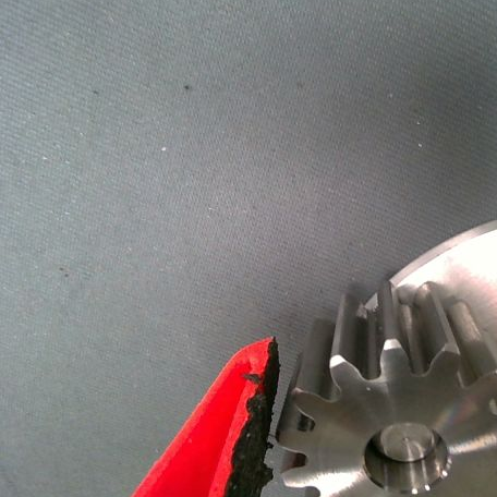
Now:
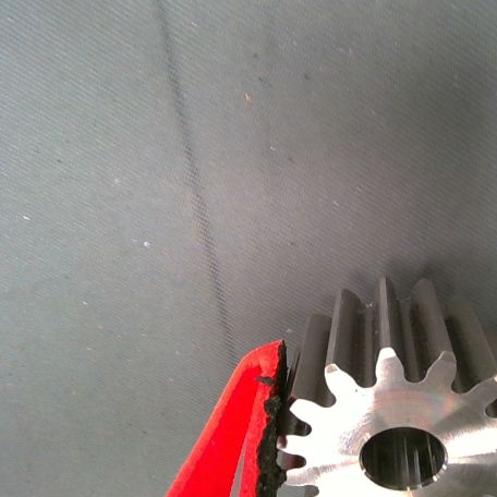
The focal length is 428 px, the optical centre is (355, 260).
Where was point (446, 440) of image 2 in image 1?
moved
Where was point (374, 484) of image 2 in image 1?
moved
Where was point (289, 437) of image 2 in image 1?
moved
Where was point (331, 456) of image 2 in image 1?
moved
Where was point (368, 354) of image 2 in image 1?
on the gripper
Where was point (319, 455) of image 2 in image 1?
moved
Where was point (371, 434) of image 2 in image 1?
moved
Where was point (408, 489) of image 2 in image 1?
moved
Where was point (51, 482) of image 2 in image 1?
out of view
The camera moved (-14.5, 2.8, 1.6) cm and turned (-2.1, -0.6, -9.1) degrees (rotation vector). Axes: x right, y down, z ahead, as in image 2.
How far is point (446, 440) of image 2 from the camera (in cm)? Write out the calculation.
In image 1: it moved, so can't triangulate
Estimated depth: about 7.5 cm
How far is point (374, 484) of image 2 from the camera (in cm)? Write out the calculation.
In image 1: it moved, so can't triangulate
Estimated depth: about 7.9 cm
